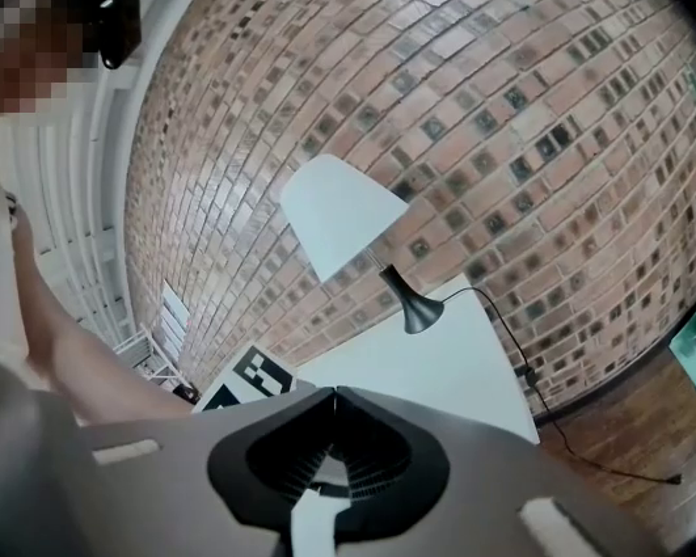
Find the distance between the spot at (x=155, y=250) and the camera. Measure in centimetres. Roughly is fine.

91 cm.

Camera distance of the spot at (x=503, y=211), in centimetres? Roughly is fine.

36 cm.

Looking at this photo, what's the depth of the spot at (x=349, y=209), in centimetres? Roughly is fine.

29 cm.

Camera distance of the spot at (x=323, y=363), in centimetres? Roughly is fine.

60 cm.

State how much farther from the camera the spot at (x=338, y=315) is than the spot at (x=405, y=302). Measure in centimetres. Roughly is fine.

21 cm.

